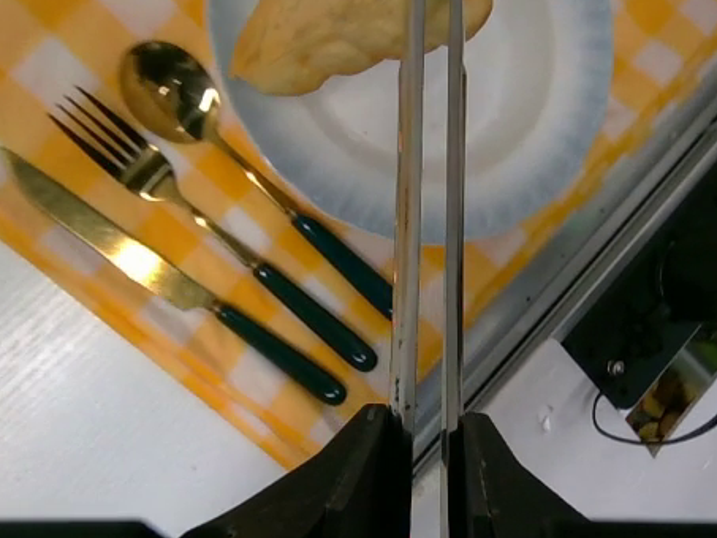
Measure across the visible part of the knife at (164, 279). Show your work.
Physical size ~ 18.6 cm
Edge pixels: (13, 174), (341, 403)
Apparent size = sqrt((341 - 13)**2 + (403 - 174)**2) = 400 px
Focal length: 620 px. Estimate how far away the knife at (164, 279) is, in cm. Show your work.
Distance = focal length * physical size / apparent size = 620 * 18.6 / 400 = 28.8 cm
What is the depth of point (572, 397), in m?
0.407
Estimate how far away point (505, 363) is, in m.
0.393
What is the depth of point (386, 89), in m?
0.327
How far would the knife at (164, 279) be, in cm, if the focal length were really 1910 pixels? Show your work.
Distance = focal length * physical size / apparent size = 1910 * 18.6 / 400 = 88.8 cm
